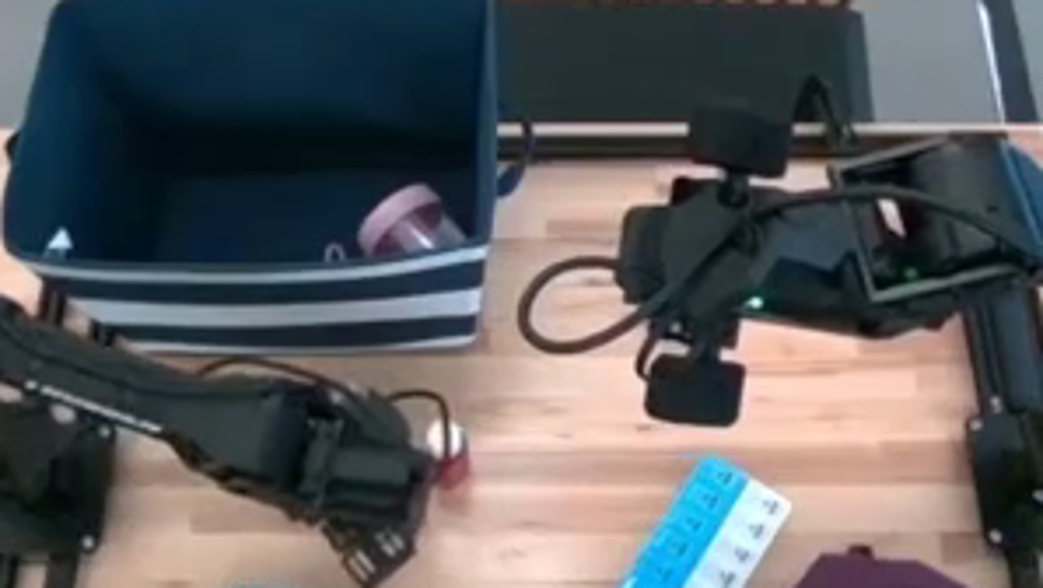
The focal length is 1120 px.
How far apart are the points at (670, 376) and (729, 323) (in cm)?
5.7
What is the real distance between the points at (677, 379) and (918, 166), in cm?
18.3
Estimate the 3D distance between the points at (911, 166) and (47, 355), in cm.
50.8
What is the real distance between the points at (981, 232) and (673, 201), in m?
0.198
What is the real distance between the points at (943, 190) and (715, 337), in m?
0.175
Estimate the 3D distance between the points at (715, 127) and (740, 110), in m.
0.018
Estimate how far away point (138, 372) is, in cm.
71.0
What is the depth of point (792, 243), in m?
0.505
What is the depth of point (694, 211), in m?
0.532
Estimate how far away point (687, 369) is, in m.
0.633
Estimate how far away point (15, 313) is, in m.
0.675
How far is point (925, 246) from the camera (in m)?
0.514
